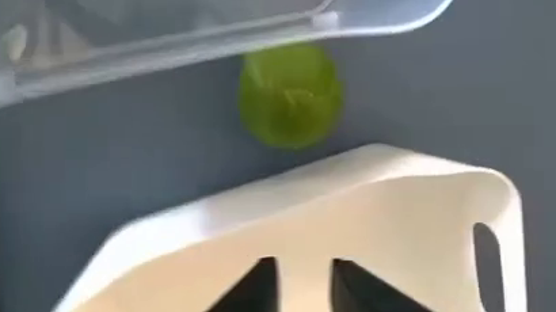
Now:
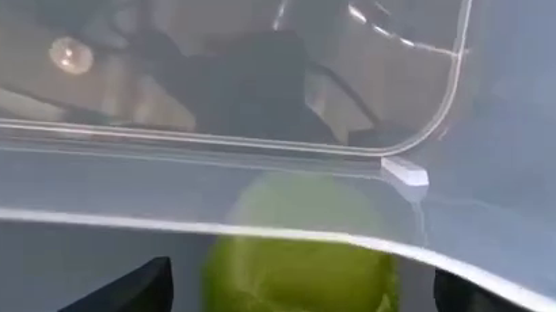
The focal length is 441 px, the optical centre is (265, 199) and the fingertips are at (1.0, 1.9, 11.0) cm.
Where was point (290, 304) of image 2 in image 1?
[290, 86]
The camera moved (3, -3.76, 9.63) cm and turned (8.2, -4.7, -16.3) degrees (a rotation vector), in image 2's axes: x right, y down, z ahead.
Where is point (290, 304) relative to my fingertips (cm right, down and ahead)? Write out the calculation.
Match in image 1: (290, 86)
Lens distortion: small
With the camera's turn undone = (290, 86) rotated by (-8.2, 4.7, 16.3) degrees = (347, 166)
Parallax in y = 166 - 304 = -138 px
Pixels from centre = 166 - 199 = -33 px
Depth = (focal length * move down - pixels from centre * move ahead) / parallax = (441 * (-3.76) - (-33) * 9.63) / (-138) = (-1658.16 - (-317.79)) / (-138) = -1340.37 / (-138) = 9.7 cm
Right of the camera = (x - centre x) * depth / focal length = (290 - 265) * 9.7 / 441 = 0.5 cm
Down from the camera = (y - centre y) * depth / focal length = (304 - 199) * 9.7 / 441 = 2.3 cm
From the fingertips = (right, down, depth) - fingertips = (0.5, 2.3, 9.7) - (1.0, 1.9, 11.0) = (-0.5, 0.4, -1.3) cm
Would the fingertips close on that exact spot? yes
